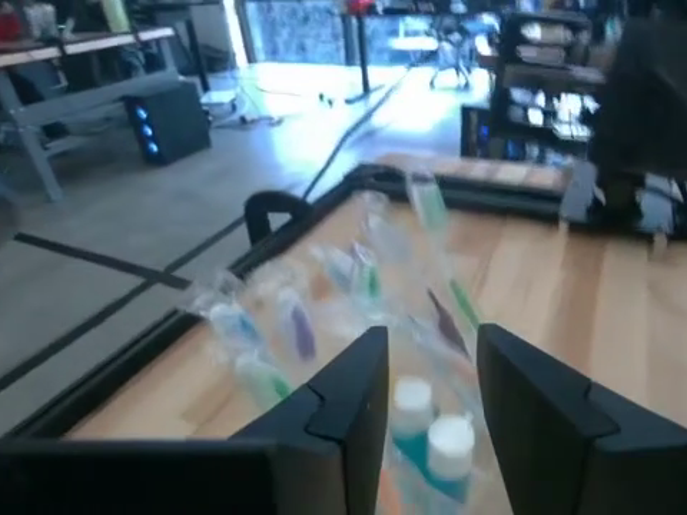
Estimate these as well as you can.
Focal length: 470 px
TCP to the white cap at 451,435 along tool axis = 88 mm.
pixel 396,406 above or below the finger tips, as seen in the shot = Below.
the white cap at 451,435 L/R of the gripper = Right.
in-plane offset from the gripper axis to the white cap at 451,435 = Right by 17 mm / down by 102 mm.
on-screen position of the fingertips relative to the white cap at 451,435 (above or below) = Above.
